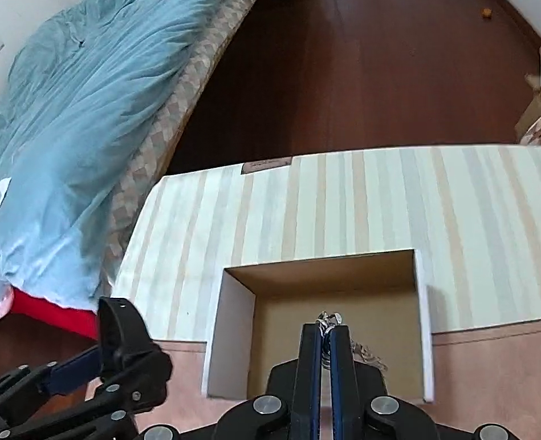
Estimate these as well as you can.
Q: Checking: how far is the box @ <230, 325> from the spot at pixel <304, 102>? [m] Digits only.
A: 1.082
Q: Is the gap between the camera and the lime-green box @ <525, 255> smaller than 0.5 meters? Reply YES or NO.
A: not in this picture
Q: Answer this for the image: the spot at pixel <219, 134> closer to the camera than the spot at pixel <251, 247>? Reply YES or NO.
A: NO
